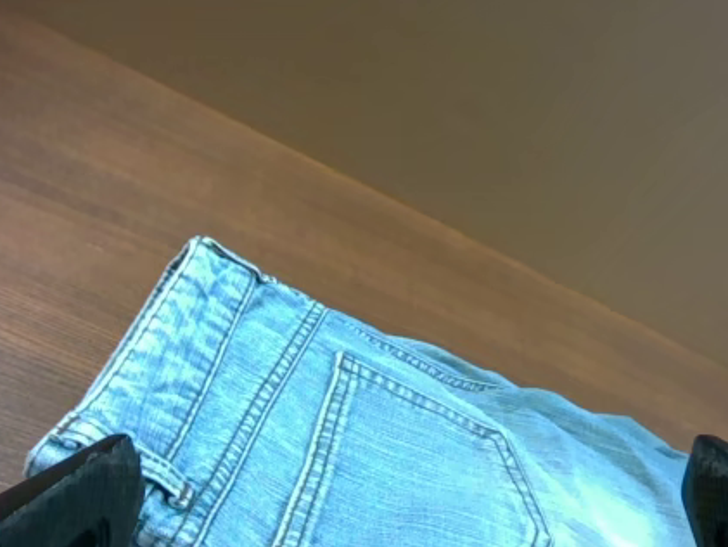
the spot at pixel column 415, row 97 vs the spot at pixel column 30, row 182 depth delta	16.8cm
the spot at pixel column 569, row 118 camera distance	53.8cm
3D dist the spot at pixel column 315, row 151 to the spot at pixel column 237, row 40	13.0cm
the spot at pixel column 315, row 151 observed depth	60.3cm
straight-line distance the spot at pixel column 30, row 182 to the spot at pixel column 215, row 44	25.3cm
the spot at pixel column 215, row 44 distance from lens	56.3cm
